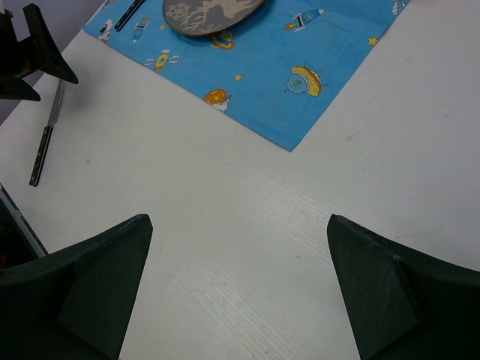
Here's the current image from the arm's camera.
Question: What lateral correction lines the TCP up with the grey snowflake-patterned plate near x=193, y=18? Round it.
Answer: It's 8 cm left.

Question: Need depth of the grey snowflake-patterned plate from the camera. Round it.
Answer: 49 cm.

